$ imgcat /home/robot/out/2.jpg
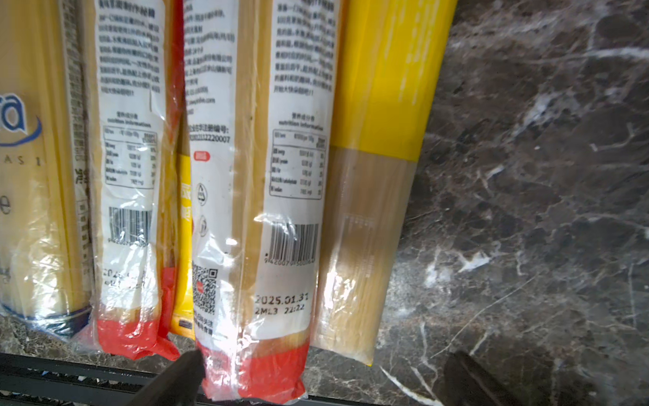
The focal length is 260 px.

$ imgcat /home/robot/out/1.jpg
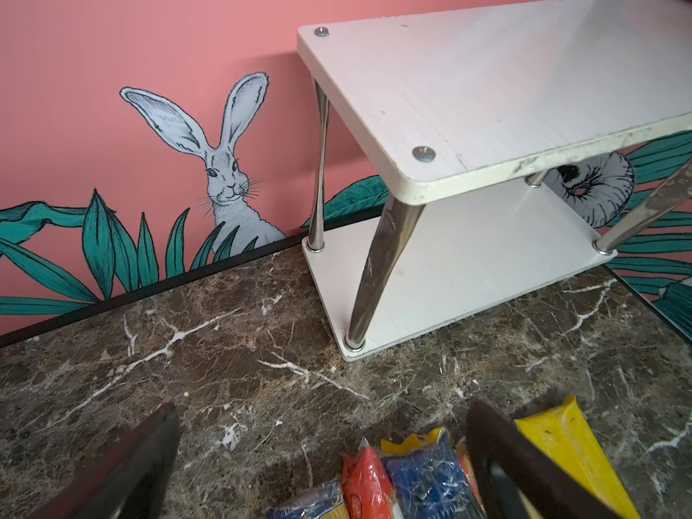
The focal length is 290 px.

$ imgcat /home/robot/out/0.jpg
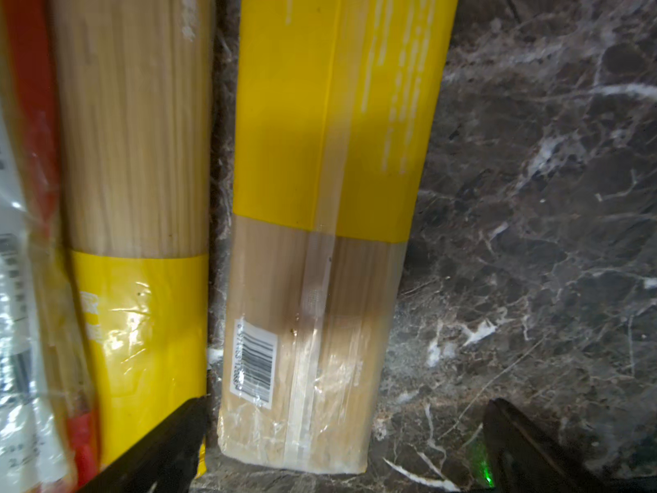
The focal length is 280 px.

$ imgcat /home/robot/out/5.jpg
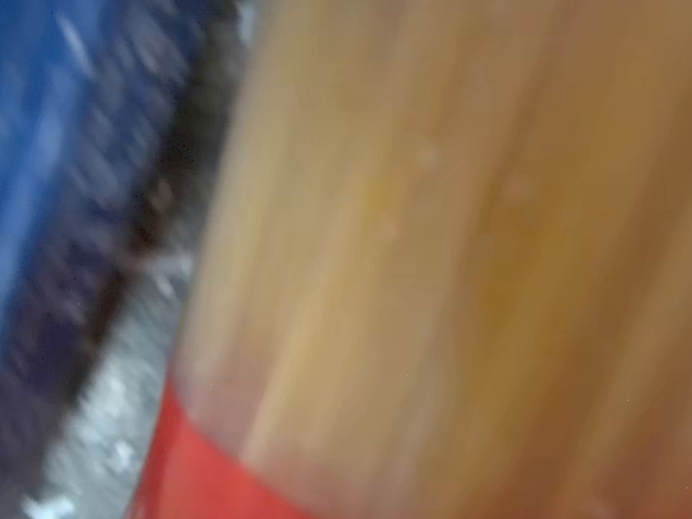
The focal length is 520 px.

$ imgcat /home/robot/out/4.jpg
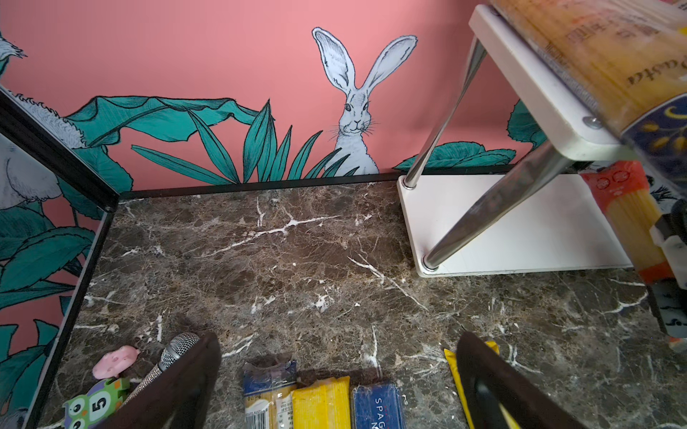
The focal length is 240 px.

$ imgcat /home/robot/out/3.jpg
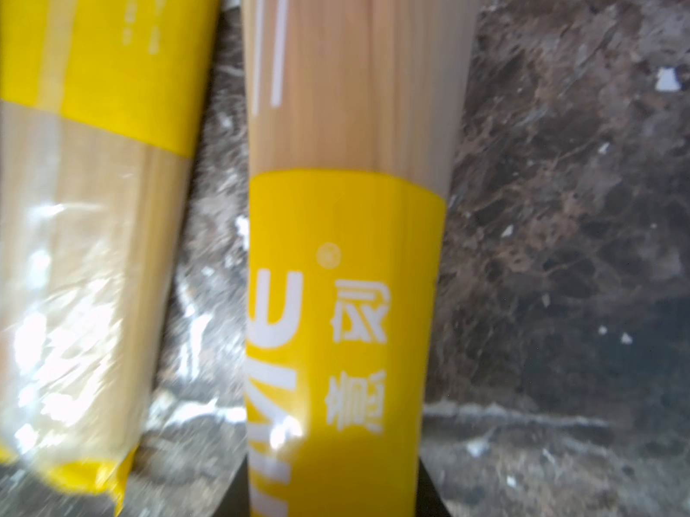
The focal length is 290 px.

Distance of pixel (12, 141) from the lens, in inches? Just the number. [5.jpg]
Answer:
2.0
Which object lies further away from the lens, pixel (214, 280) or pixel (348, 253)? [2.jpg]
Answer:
pixel (348, 253)
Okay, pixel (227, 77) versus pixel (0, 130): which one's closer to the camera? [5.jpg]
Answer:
pixel (0, 130)
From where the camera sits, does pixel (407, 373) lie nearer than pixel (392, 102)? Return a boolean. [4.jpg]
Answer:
true
